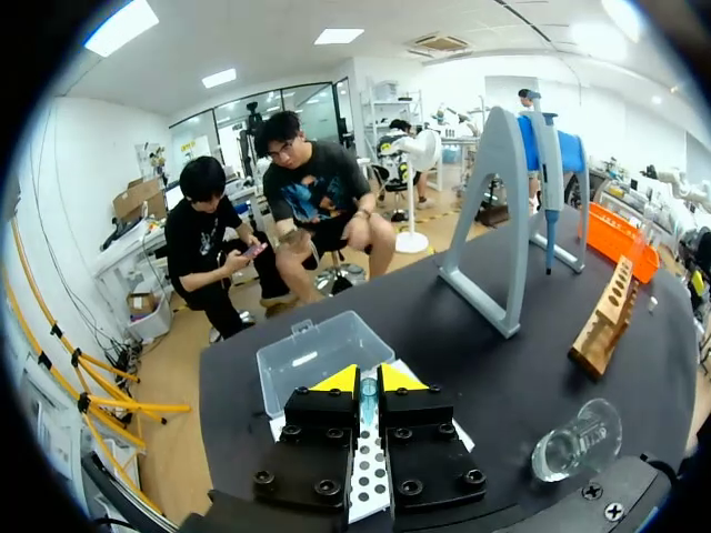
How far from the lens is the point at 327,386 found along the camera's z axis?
0.092 meters

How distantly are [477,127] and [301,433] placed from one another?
313.5 cm

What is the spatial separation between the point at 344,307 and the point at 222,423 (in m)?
0.247

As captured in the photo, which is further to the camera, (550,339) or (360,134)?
(360,134)

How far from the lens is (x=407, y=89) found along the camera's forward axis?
145.81 inches

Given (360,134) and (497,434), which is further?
(360,134)

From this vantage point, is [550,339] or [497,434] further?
[550,339]

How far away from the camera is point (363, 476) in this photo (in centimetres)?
12.1

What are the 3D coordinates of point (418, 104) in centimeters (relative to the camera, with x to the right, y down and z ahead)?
(107.3, -363.0, 388.9)

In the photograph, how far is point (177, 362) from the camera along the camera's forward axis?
3.821ft

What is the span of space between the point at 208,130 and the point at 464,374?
233.16 inches

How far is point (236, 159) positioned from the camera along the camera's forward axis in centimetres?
423.6

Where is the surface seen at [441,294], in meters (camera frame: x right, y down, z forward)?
(0.117, 0.026, 0.357)

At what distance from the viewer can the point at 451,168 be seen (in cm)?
424.1

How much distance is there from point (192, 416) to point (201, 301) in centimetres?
68.5

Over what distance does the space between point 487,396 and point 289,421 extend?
0.231 metres

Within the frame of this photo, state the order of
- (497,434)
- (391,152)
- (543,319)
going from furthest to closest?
(391,152) → (543,319) → (497,434)

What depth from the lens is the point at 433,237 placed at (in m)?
2.062

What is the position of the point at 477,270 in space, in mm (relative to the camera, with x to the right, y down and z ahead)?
(199, -14, 395)

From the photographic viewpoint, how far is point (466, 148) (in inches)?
138.30

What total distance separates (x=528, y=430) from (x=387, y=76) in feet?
17.460

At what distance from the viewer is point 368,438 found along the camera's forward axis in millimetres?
147

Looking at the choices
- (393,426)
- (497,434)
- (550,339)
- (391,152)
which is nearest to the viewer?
(393,426)
